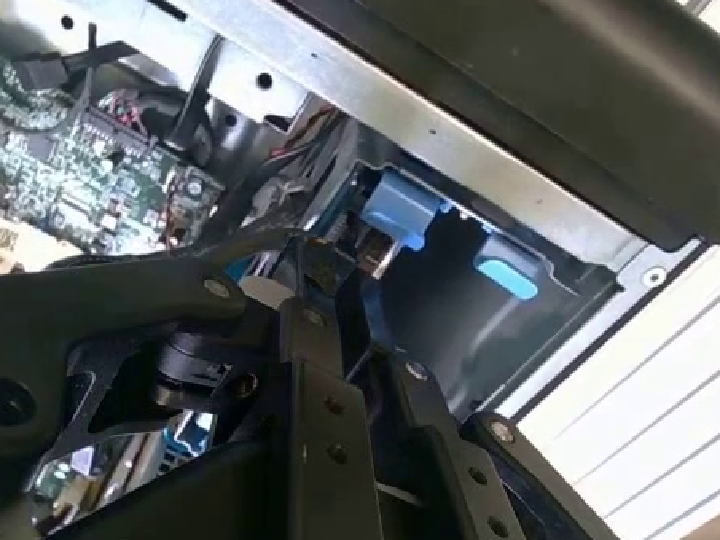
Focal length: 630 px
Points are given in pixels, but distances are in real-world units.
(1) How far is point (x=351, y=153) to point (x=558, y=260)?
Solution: Around 5.8 centimeters.
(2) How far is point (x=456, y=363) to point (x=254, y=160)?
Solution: Around 15.2 centimeters.
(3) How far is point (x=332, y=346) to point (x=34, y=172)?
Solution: Around 24.5 centimeters.
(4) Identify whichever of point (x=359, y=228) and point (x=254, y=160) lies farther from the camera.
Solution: Point (x=254, y=160).
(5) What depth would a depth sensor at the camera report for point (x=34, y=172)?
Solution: Around 29.5 centimeters.
